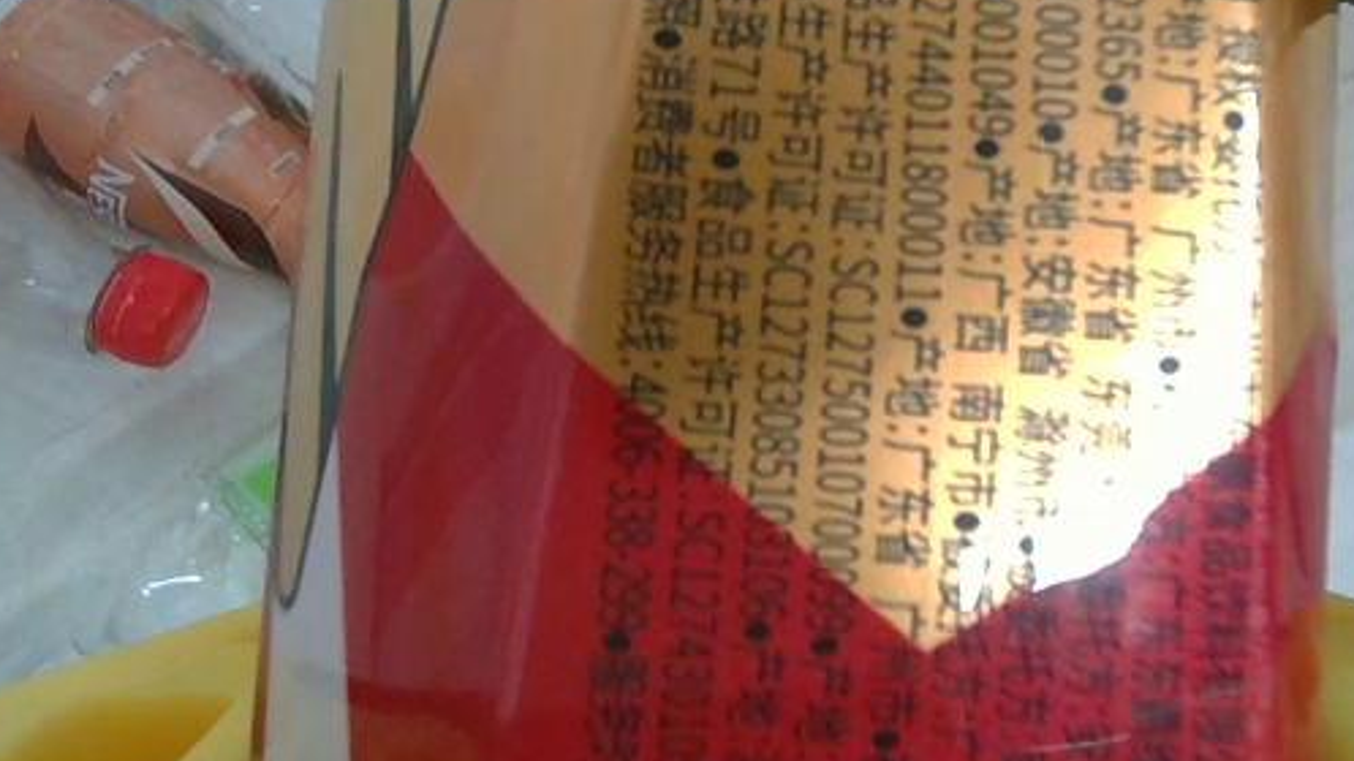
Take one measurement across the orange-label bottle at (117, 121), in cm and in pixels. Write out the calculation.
Physical size ≈ 5.3 cm
Endpoints: (77, 188), (173, 30)
Size in the image = √((173 - 77)² + (188 - 30)²) = 185 px
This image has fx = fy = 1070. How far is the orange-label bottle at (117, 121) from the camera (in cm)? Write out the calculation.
Distance = focal length · physical size / size in the image = 1070 · 5.3 / 185 = 30.7 cm
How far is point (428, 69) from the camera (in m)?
0.059
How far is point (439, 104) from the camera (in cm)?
5.9
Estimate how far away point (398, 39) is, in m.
0.060
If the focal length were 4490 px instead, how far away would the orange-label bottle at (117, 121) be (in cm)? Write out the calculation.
Distance = focal length · physical size / size in the image = 4490 · 5.3 / 185 = 128.6 cm
